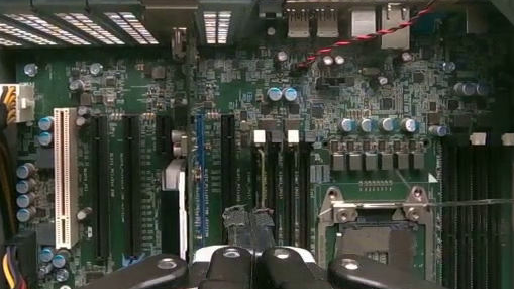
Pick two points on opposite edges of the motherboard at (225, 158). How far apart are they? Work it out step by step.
Actual size ≈ 31.2 cm
Edges: (18, 157), (498, 160)
Size in pixels = √((498 − 18)² + (160 − 157)²) = 480 px
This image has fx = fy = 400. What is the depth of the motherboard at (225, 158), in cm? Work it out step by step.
Distance = focal length × actual size / size in pixels = 400 × 31.2 / 480 = 26.0 cm
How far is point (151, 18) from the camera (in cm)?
16.8
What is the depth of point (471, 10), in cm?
23.4
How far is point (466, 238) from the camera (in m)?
0.257
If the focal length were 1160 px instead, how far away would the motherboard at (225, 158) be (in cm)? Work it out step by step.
Distance = focal length × actual size / size in pixels = 1160 × 31.2 / 480 = 75.4 cm
